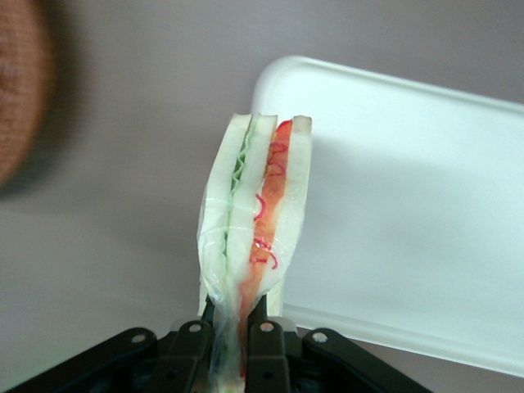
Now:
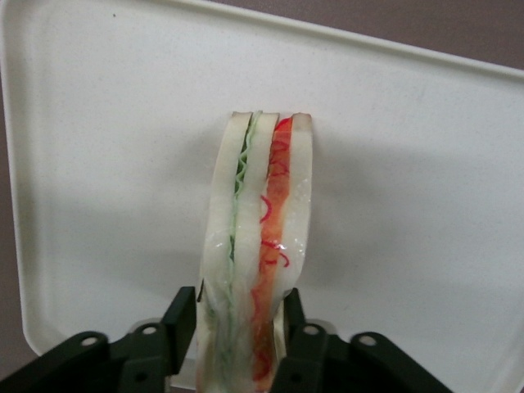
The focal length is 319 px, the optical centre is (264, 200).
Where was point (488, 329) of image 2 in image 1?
out of view
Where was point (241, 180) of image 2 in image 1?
moved
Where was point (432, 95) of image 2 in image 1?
out of view
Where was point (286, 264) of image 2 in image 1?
moved
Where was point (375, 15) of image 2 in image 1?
[497, 79]
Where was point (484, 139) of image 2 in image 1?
out of view
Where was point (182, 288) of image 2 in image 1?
on the gripper
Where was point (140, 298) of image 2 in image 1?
[300, 266]
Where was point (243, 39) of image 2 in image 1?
[404, 94]
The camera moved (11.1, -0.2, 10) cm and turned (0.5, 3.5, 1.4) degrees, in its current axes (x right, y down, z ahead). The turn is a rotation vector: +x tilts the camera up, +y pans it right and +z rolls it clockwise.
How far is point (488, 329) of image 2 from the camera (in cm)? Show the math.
Match in image 1: out of view, so can't triangulate
Estimated depth ~ 23.6 cm
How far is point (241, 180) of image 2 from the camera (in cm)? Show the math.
Match in image 1: it moved, so can't triangulate
Estimated depth ~ 15.9 cm
